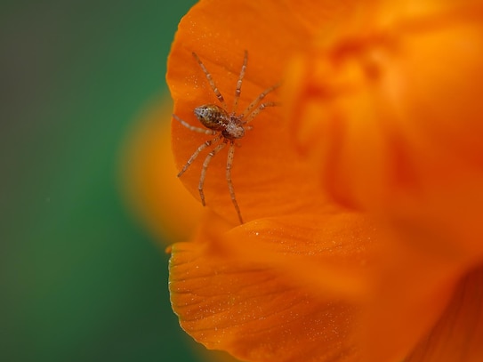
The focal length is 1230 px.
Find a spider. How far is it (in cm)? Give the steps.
Pixel: (224, 127)
Endpoints: (203, 205), (245, 51)
Span in pixels = √((245 - 203)² + (205 - 51)²) = 160 px
Actual span ≈ 1.4 cm
Depth = focal length × actual span / span in pixels = 1230 × 1.4 / 160 = 10.8 cm
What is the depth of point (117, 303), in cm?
14.6
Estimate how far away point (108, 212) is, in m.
0.15
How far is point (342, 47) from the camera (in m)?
0.08
